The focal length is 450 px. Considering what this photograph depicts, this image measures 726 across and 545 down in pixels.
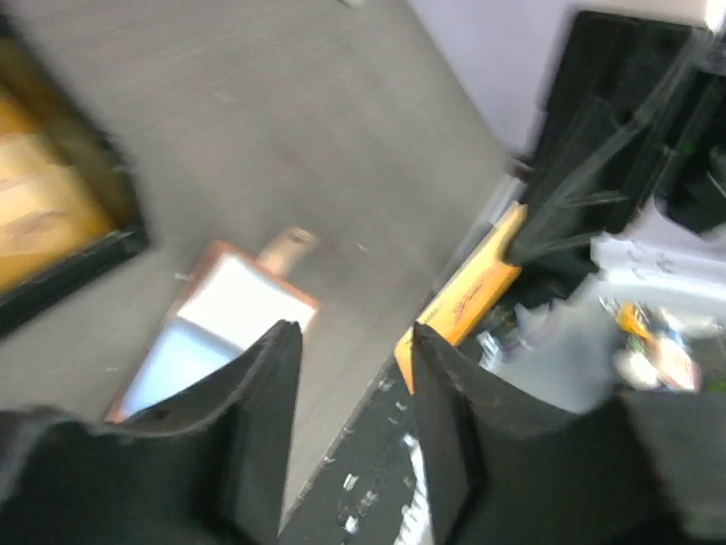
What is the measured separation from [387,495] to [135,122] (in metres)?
0.38

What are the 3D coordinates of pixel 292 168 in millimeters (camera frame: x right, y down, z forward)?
(-69, -101, 424)

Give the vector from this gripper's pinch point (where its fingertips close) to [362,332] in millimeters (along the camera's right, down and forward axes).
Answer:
(2, 37, 280)

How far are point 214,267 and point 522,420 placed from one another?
320 millimetres

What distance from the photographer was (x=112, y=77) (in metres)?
0.34

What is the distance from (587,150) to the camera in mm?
199

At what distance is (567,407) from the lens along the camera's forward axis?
0.62 metres

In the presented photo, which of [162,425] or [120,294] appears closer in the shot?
[162,425]

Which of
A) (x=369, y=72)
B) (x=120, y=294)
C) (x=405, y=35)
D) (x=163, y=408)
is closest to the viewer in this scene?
(x=163, y=408)

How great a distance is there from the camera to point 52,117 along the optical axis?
266 millimetres

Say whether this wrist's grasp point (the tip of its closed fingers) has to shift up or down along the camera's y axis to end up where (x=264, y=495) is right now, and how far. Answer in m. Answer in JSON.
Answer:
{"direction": "down", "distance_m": 0.023}

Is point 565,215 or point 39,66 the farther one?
point 39,66

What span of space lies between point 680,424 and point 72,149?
0.33 meters

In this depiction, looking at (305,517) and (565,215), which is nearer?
(565,215)

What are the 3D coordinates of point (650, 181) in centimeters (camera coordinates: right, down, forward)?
(14.3, -4.7, 22.0)

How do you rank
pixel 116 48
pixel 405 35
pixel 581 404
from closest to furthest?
pixel 116 48 → pixel 405 35 → pixel 581 404

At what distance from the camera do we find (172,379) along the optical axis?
1.015 ft

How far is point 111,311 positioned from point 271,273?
12.5cm

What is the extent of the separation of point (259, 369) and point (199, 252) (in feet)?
0.91

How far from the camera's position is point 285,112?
43.5 centimetres

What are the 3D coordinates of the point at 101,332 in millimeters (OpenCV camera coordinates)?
(-176, 38, 295)

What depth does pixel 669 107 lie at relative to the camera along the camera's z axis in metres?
0.20

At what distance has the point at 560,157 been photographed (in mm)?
203

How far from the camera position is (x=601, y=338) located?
72.9 cm

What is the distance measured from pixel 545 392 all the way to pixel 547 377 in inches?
0.87

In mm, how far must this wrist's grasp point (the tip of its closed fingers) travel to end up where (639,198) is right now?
171

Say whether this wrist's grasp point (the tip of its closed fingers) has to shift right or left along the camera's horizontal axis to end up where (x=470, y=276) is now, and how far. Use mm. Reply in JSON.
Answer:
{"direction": "right", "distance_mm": 50}
